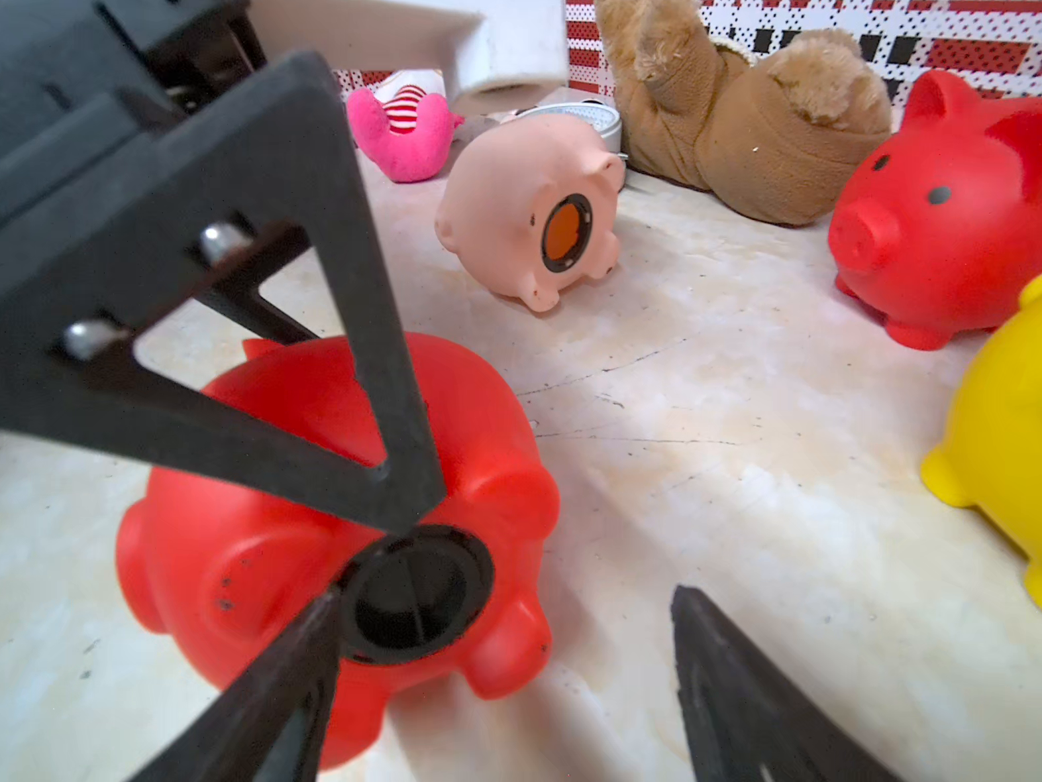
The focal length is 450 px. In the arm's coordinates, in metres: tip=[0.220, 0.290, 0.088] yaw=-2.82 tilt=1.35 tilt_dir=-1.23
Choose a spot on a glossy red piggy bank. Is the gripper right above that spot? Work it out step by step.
Glossy red piggy bank: pixel (993, 197)
Spot straight below the gripper: (519, 741)
Gap right in the image: about 0.214 m
Gap up in the image: about 0.154 m
Image right, in the arm's axes = (cos(yaw), sin(yaw)) = (cos(-2.82), sin(-2.82)) = (-0.949, -0.316)
Image up, in the arm's axes = (-sin(yaw), cos(yaw)) = (0.316, -0.949)
Move = gap right * image right + gap up * image up = 0.214 * (-0.949, -0.316) + 0.154 * (0.316, -0.949) = (-0.154, -0.214) m
Target = tip + move = (0.220, 0.290) + (-0.154, -0.214) = (0.066, 0.076) m
Length of the move = sqrt((-0.154)^2 + (-0.214)^2) = 0.264 m
Lined up (within 0.02 m)? 0.264 >= 0.02, so no
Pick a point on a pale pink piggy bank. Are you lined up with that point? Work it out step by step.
Pale pink piggy bank: pixel (524, 220)
Spot straight below the gripper: (519, 741)
Gap right in the image: about 0.013 m
Gap up in the image: about 0.193 m
Image right, in the arm's axes = (cos(yaw), sin(yaw)) = (cos(-2.82), sin(-2.82)) = (-0.949, -0.316)
Image up, in the arm's axes = (-sin(yaw), cos(yaw)) = (0.316, -0.949)
Move = gap right * image right + gap up * image up = 0.013 * (-0.949, -0.316) + 0.193 * (0.316, -0.949) = (0.049, -0.187) m
Target = tip + move = (0.220, 0.290) + (0.049, -0.187) = (0.269, 0.103) m
Length of the move = sqrt(0.049^2 + (-0.187)^2) = 0.193 m
Lined up (within 0.02 m)? 0.193 >= 0.02, so no
